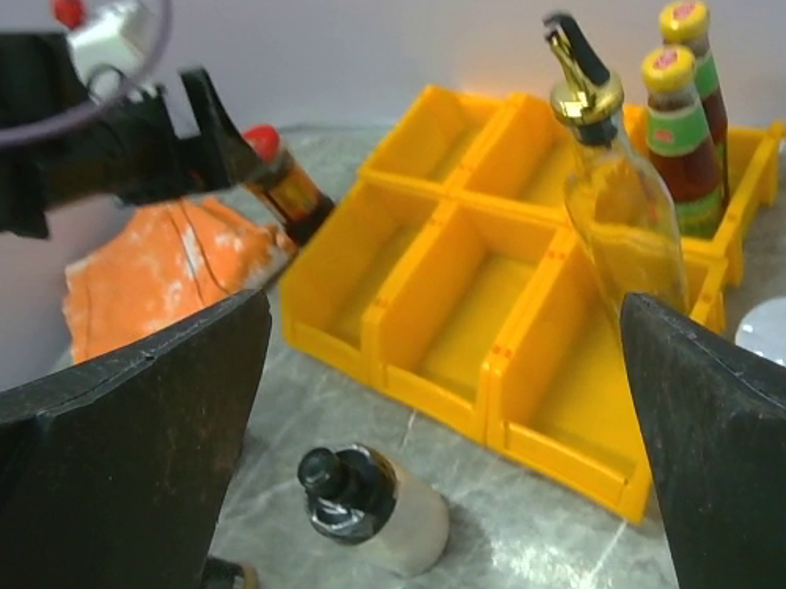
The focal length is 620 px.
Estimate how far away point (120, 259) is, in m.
0.779
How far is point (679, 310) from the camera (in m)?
0.408
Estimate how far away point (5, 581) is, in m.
0.069
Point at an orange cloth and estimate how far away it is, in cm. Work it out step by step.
Pixel: (184, 255)
Endpoints: (64, 312), (247, 220)
Apparent span = sqrt((247 - 64)^2 + (312 - 220)^2) = 205 px
True span: about 25.1 cm
Distance = focal length * true span / apparent span = 620 * 25.1 / 205 = 75.9 cm
